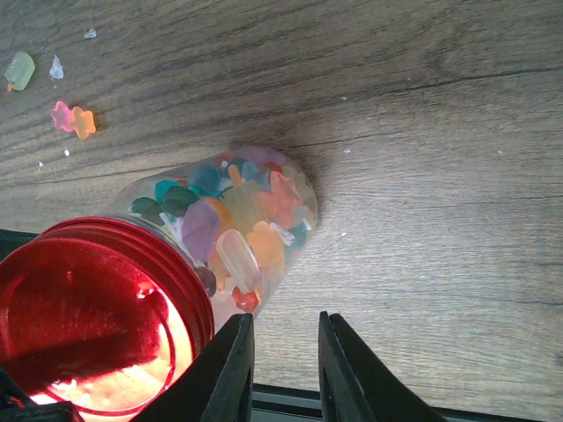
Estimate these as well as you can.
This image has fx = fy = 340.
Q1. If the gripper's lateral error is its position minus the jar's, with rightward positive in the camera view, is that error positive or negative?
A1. positive

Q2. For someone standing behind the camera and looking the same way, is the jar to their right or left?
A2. left

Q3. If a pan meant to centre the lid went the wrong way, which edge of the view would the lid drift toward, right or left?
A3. left

